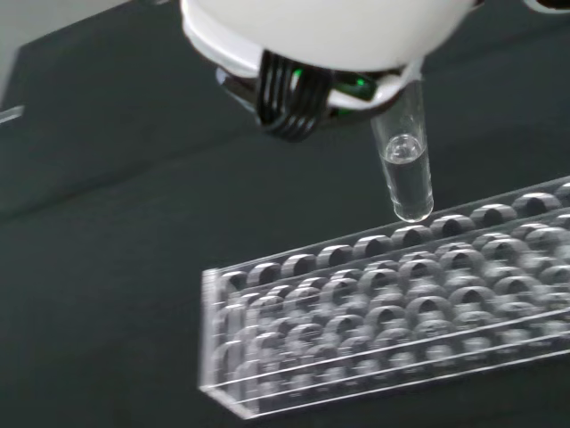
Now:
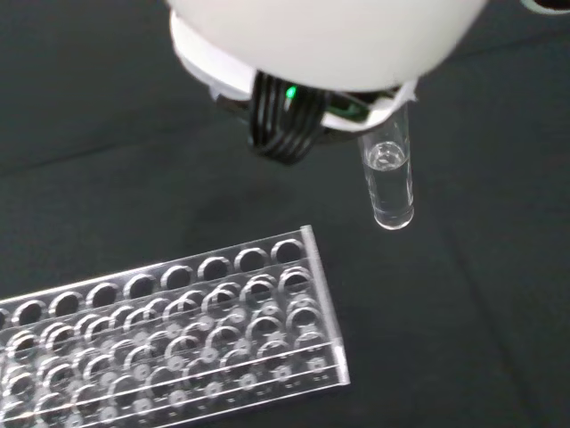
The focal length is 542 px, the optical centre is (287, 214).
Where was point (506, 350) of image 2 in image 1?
out of view
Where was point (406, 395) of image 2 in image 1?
out of view
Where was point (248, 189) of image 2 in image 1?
[479, 140]
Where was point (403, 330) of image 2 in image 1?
out of view
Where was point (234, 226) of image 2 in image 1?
[471, 178]
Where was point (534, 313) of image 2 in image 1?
out of view
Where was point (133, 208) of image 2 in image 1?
[356, 167]
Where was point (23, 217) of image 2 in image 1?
[250, 182]
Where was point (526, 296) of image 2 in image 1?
out of view
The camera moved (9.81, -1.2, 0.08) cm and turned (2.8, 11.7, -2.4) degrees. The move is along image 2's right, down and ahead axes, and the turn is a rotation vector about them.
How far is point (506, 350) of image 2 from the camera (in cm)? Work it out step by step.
In image 1: out of view, so can't triangulate
Depth ≈ 35.7 cm
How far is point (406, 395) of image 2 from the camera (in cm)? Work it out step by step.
In image 1: out of view, so can't triangulate
Depth ≈ 34.9 cm
